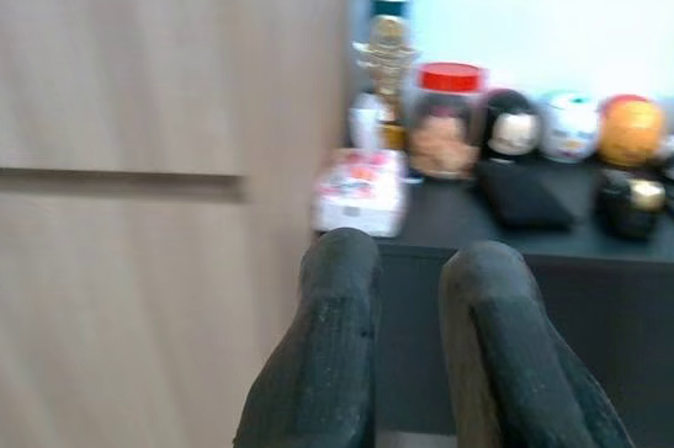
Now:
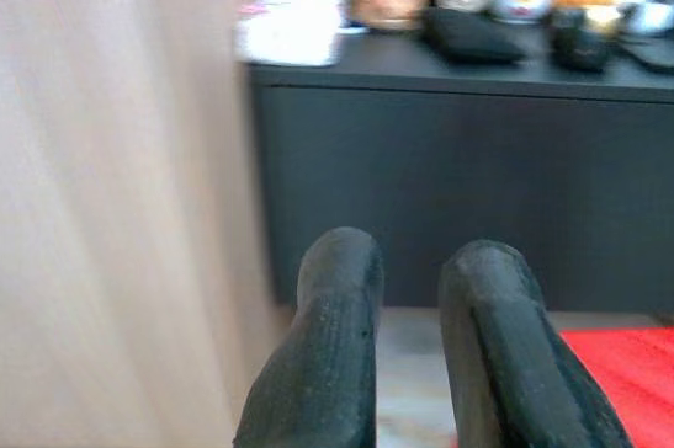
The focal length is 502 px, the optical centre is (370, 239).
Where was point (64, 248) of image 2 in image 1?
[156, 405]
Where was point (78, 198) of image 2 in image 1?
[173, 371]
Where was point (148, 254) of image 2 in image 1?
[227, 414]
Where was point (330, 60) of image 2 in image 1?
[392, 233]
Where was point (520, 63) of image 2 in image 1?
[567, 228]
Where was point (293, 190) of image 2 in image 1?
hidden
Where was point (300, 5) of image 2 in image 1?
[368, 185]
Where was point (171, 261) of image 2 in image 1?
hidden
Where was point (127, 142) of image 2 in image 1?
[221, 334]
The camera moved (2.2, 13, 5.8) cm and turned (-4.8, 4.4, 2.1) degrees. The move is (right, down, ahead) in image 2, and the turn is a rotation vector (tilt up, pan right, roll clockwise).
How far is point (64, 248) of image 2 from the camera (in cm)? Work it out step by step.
Match in image 1: (156, 405)
Lens distortion: small
With the camera's turn undone = (156, 405) rotated by (4.8, -4.4, -2.1) degrees = (120, 373)
Shift in y = 373 - 248 = 125 px
Pixels from centre = 373 - 239 = 134 px
Depth = (focal length * move down - pixels from centre * move ahead) / shift = (502 * 13 - 134 * 5.8) / 125 = (6526 - 777.2) / 125 = 5748.8 / 125 = 46.0 cm
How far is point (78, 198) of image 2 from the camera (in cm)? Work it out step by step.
Match in image 1: (173, 371)
Lens distortion: small
With the camera's turn undone = (173, 371) rotated by (4.8, -4.4, -2.1) degrees = (136, 338)
Shift in y = 338 - 198 = 140 px
Pixels from centre = 338 - 239 = 99 px
Depth = (focal length * move down - pixels from centre * move ahead) / shift = (502 * 13 - 99 * 5.8) / 140 = (6526 - 574.2) / 140 = 5951.8 / 140 = 42.5 cm
